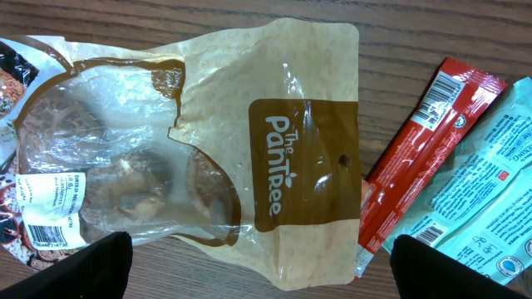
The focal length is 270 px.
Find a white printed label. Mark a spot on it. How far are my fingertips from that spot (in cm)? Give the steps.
Where the fingertips would meet: pixel (263, 247), depth: about 9.5 cm
White printed label: pixel (51, 192), depth: about 15.3 cm
Ahead = object depth - fingertip depth = 15.3 - 9.5 = 5.8 cm
Right of the fingertips: about -12.1 cm
Down from the fingertips: about -1.0 cm
Distance = sqrt(ahead^2 + right^2 + down^2) = sqrt(5.8^2 + (-12.1)^2 + (-1.0)^2) = 13.5 cm
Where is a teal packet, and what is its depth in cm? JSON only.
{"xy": [468, 217], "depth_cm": 16.0}
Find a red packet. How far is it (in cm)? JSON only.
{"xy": [464, 90], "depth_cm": 15.3}
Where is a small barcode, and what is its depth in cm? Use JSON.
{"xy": [46, 235], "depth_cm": 15.6}
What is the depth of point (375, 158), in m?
0.17
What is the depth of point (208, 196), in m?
0.15
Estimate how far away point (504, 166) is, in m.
0.15
